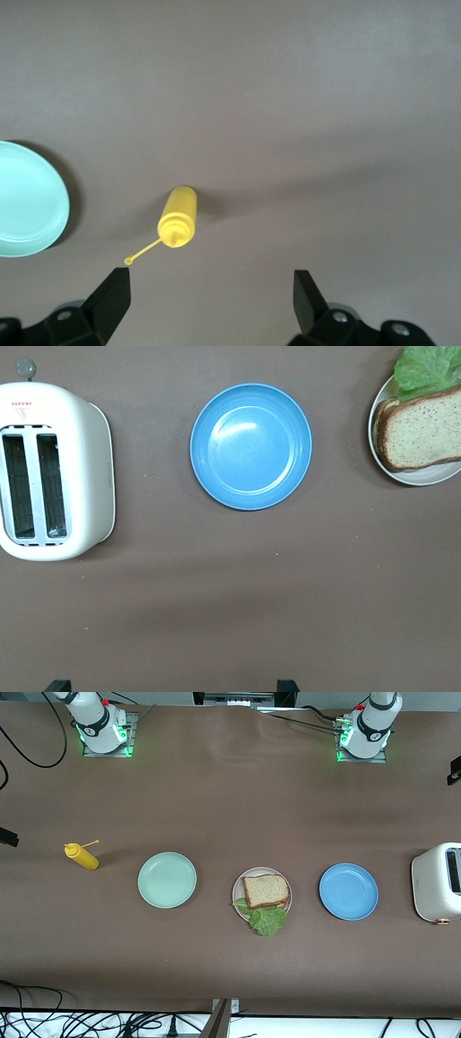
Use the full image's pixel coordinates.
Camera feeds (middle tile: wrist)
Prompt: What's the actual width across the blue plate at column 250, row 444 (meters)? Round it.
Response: 0.20 m

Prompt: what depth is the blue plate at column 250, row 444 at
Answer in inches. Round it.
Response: 23 in

